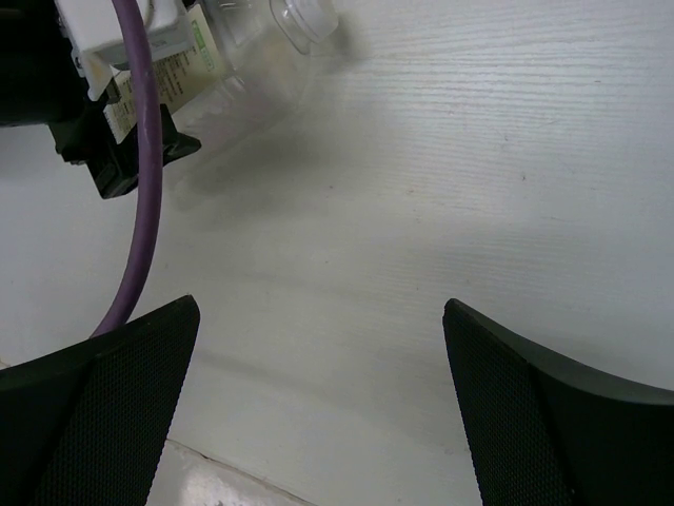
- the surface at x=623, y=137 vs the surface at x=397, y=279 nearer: The surface at x=623, y=137.
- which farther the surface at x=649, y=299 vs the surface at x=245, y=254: The surface at x=245, y=254.
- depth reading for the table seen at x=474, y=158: 28.5 cm.
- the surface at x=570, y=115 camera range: 25.7 cm.
